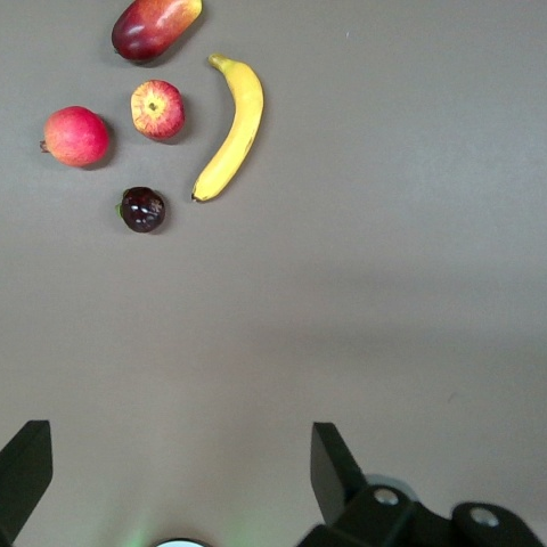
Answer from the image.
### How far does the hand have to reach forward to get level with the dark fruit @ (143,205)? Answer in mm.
I'd say 416 millimeters.

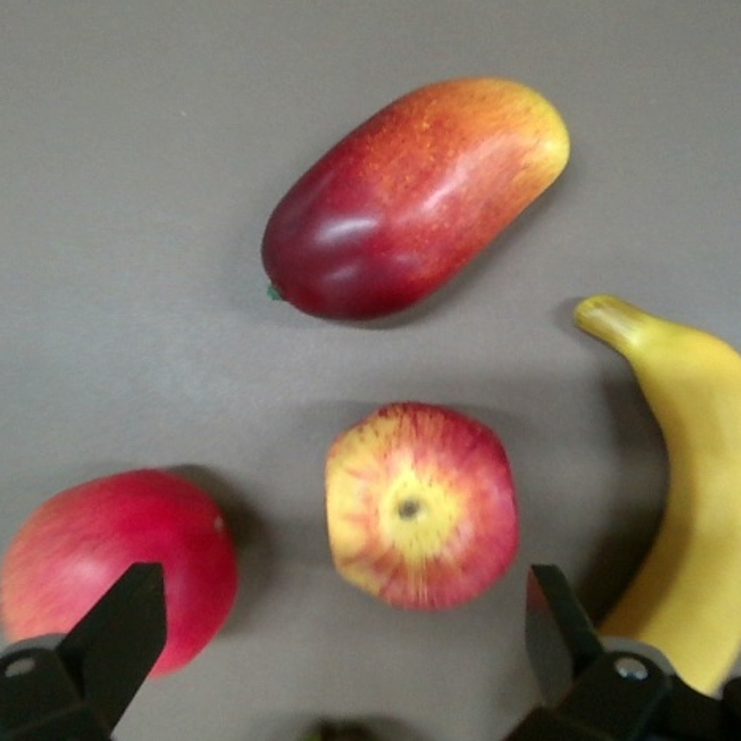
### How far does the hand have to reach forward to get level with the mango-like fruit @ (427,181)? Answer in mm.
I'd say 50 millimeters.

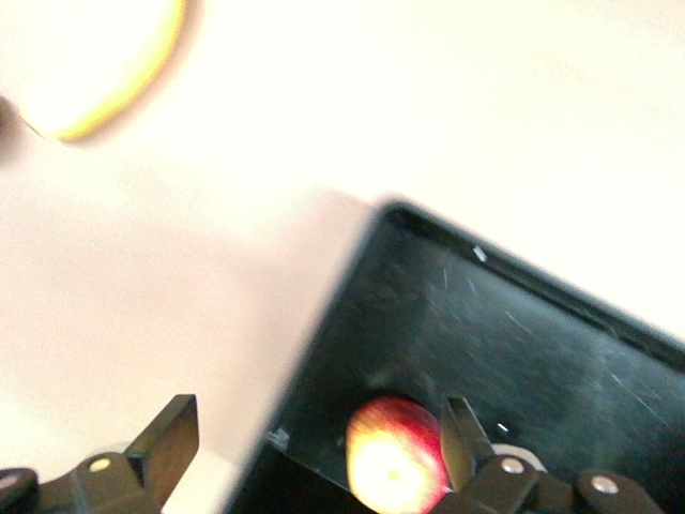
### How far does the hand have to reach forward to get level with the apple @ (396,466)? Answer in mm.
I'd say 91 millimeters.

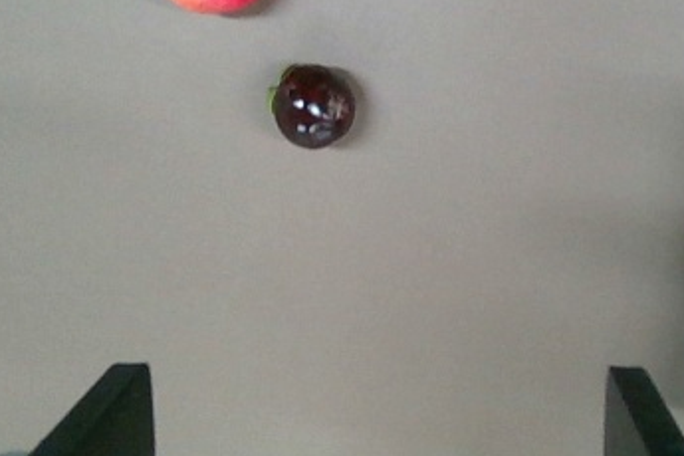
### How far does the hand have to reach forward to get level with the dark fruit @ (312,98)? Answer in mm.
I'd say 377 millimeters.

